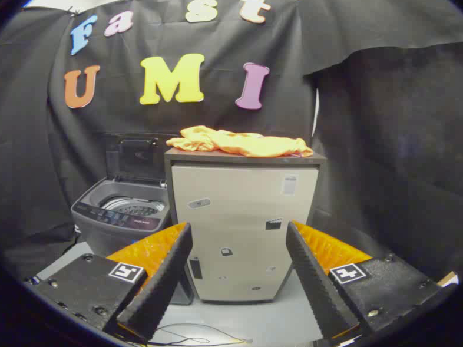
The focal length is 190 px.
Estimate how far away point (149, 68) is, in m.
0.864
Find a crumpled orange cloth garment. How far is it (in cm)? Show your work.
Position in the image: (240, 142)
Endpoints: (178, 137), (310, 148)
Size in the image = sqrt((310 - 178)**2 + (148 - 137)**2) = 132 px
Real size ~ 34.8 cm
Depth = focal length * real size / size in the image = 190 * 34.8 / 132 = 50.1 cm
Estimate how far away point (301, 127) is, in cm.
104.1
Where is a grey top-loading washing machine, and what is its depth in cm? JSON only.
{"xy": [123, 217], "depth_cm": 49.0}
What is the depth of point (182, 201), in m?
0.455
